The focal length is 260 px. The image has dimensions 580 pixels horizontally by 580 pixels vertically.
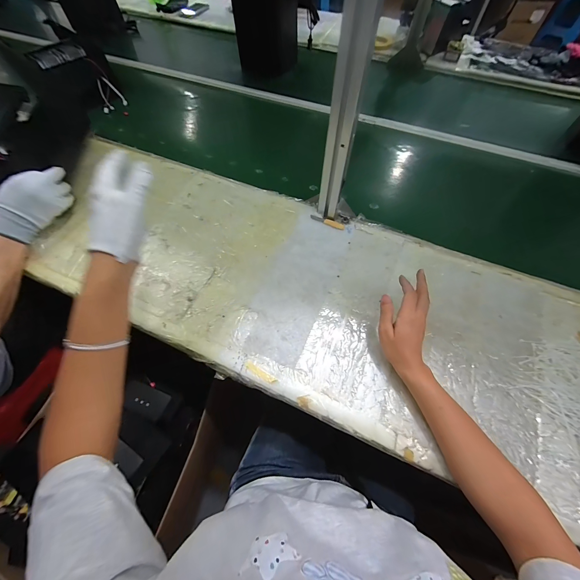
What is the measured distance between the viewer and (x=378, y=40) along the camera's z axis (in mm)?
1107

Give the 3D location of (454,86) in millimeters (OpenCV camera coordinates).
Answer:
(615, -759, 980)

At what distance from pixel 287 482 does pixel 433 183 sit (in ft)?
3.599

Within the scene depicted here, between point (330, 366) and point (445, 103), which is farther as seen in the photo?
point (445, 103)

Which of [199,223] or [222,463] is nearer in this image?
[199,223]

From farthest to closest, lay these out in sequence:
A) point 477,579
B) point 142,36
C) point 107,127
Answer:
point 142,36 > point 107,127 > point 477,579

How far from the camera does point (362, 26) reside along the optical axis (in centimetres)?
32.4

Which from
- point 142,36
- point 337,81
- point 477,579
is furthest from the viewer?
point 142,36

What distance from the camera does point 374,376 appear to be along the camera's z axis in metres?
0.440

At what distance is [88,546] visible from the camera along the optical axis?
0.209 m

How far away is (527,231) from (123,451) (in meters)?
1.498

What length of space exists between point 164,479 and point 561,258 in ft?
5.208

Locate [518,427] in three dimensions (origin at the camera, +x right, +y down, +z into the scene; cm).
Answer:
(35.2, 21.2, 40.5)

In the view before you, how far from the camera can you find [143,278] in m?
0.537

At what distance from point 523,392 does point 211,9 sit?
6.250ft

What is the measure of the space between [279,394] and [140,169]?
36.5cm

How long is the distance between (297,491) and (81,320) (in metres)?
0.429

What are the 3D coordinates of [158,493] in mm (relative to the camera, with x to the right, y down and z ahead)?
(-334, 514, 665)

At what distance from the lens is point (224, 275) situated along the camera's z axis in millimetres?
535

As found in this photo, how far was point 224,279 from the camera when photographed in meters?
0.530

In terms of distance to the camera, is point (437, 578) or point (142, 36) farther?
point (142, 36)

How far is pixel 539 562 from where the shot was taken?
0.274 metres

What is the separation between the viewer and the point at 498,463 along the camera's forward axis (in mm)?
335
